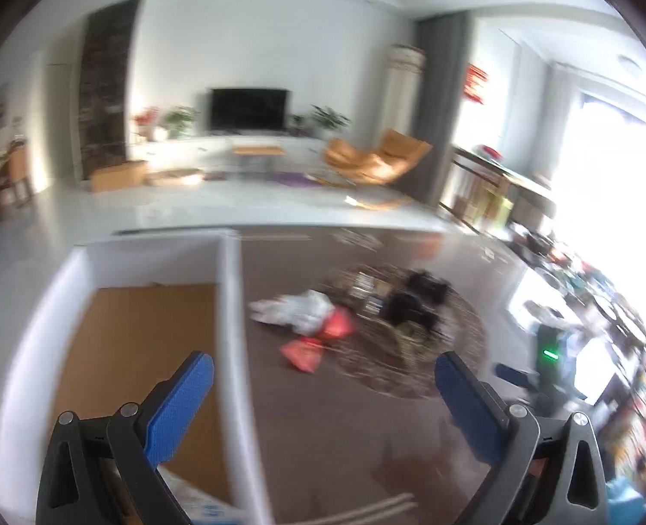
**Question:** Depth to the dark brown worktop near (329,451), please. (in centimetres) Use a full sentence.
**Answer:** The dark brown worktop near (329,451) has a depth from the camera of 25.5 centimetres.

**Question:** Which is nearer to the camera, would you say: the white cloth near (294,310) or the spot at pixel (340,433)? Use a full sentence.
**Answer:** Between the white cloth near (294,310) and the spot at pixel (340,433), the lens is nearest to the spot at pixel (340,433).

**Question:** Please tell me whether the spot at pixel (280,419) or the spot at pixel (408,379) is farther from the camera. Use a full sentence.
**Answer:** Comparing how far the spot at pixel (280,419) and the spot at pixel (408,379) are from the camera, the farther is the spot at pixel (408,379).

**Question:** Is the spot at pixel (172,367) or the spot at pixel (224,232) the nearer one? Use a full sentence.
**Answer:** Of the spot at pixel (172,367) and the spot at pixel (224,232), nearest the camera position is the spot at pixel (172,367).

**Question:** What depth would a depth sensor at the camera report for the spot at pixel (392,80)? (in centimetres) Use a full sentence.
**Answer:** The estimated depth of the spot at pixel (392,80) from the camera is 253.5 centimetres.

**Question:** Where along the depth axis is the spot at pixel (178,138), counting from the camera? (in centimetres) Use a full sentence.
**Answer:** Relative to the camera, the spot at pixel (178,138) sits at a depth of 243.4 centimetres.

